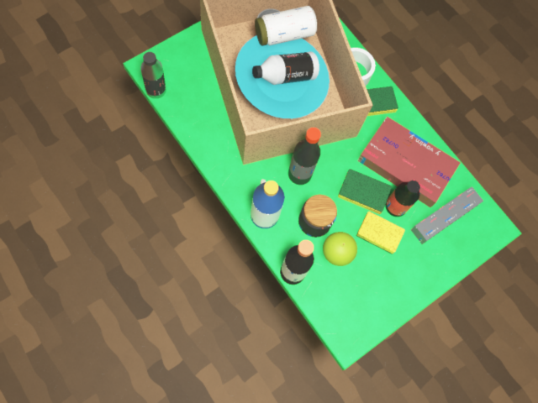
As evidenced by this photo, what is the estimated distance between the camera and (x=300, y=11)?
1.48 m

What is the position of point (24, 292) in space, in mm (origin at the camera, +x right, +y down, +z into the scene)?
(-835, 312, 2101)

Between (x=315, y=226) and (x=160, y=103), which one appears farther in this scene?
(x=160, y=103)

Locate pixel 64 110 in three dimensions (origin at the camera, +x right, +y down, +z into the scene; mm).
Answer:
(-776, -346, 2329)

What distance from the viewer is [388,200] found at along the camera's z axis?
147.3 centimetres

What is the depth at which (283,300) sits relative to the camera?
7.089ft

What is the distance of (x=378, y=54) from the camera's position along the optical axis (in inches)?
99.16

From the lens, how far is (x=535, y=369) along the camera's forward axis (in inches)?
84.71

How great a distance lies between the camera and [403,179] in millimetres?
1485

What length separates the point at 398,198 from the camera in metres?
1.41

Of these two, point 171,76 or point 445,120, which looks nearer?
point 171,76

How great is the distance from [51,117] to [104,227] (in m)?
0.48

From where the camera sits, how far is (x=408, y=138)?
4.993ft

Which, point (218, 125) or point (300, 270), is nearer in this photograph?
point (300, 270)

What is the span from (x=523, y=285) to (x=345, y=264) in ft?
3.74

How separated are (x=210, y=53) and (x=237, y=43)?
0.09m

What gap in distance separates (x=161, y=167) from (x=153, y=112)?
228 mm
